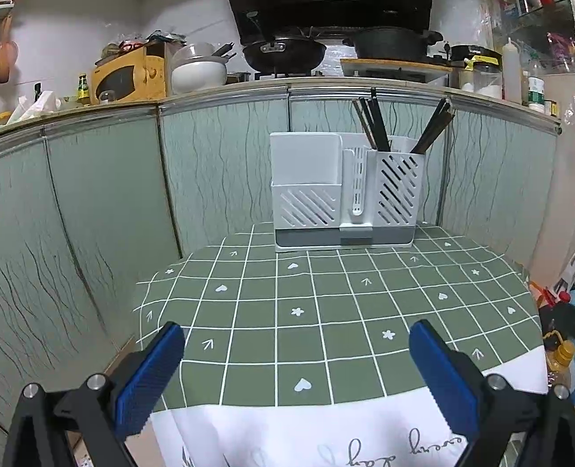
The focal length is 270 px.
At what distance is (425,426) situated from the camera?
0.161 meters

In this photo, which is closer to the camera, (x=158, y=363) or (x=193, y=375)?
(x=158, y=363)

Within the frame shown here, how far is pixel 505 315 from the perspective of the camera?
0.857ft

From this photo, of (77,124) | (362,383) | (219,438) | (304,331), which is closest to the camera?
(219,438)

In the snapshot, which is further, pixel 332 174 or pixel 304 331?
pixel 332 174

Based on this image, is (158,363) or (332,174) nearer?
(158,363)

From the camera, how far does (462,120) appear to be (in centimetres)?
59.3

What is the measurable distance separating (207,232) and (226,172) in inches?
9.33

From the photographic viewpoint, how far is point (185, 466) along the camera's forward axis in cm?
14.4

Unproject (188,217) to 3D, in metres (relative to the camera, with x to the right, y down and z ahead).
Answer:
(-0.354, -0.061, 0.933)

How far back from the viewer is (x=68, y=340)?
1.561 ft

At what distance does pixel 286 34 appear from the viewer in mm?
785

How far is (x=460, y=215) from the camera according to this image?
2.298 feet

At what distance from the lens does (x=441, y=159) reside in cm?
66.3

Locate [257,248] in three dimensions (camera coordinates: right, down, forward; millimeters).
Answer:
(-50, 25, 458)

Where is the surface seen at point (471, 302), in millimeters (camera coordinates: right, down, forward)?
(245, 89, 295)

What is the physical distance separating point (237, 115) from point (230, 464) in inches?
31.67

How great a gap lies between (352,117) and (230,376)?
0.685m

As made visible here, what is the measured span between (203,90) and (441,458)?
93.9 centimetres

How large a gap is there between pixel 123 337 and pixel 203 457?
0.703 metres

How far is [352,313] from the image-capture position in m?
0.301

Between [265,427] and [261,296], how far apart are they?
0.585 ft

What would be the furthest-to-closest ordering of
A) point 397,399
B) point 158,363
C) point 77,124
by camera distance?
point 77,124 > point 397,399 > point 158,363
